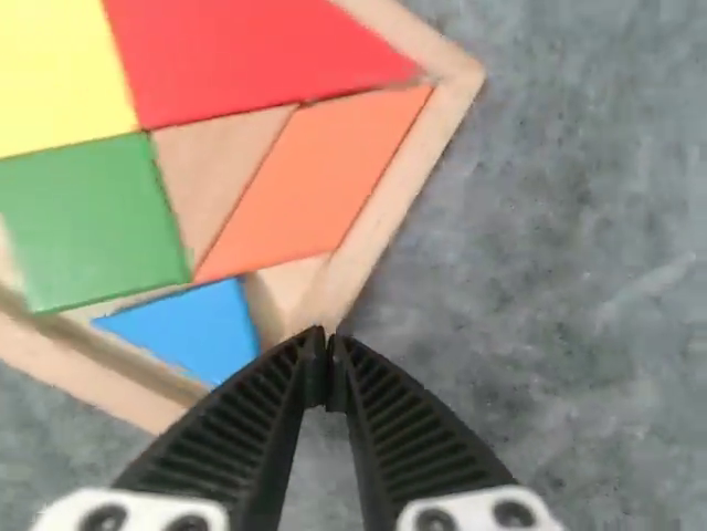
<question>Between pixel <354, 91> and pixel <631, 370>, which is at greater depth? Answer in a sentence.</question>
<answer>Pixel <631, 370> is farther.</answer>
<question>What is the true 3D distance from pixel <378, 295> to pixel <335, 480>? Tell me briefly.</question>
<answer>About 0.052 metres.</answer>
<question>Say the depth of pixel <378, 295>. Tell me briefly.</question>
<answer>Close to 0.135 metres.</answer>
<question>What distance is pixel <314, 260> from the camera at? Answer in a sentence.</question>
<answer>I'd say 0.126 metres.</answer>
<question>Estimate the true distance between pixel <354, 91> and pixel <592, 126>. Tell me briefly.</question>
<answer>Best guess: 0.070 metres.</answer>
<question>Work out how far pixel <592, 126> is from the camera's viewpoint. Tell me briefly.</question>
<answer>Roughly 0.141 metres from the viewpoint.</answer>
<question>How far is pixel <115, 309> from me, looking through this camera? Tell me briefly.</question>
<answer>Approximately 0.122 metres.</answer>
<question>Measure how far pixel <115, 309> and pixel <631, 370> are from each other. Tell me briefly.</question>
<answer>Around 0.145 metres, point to point.</answer>
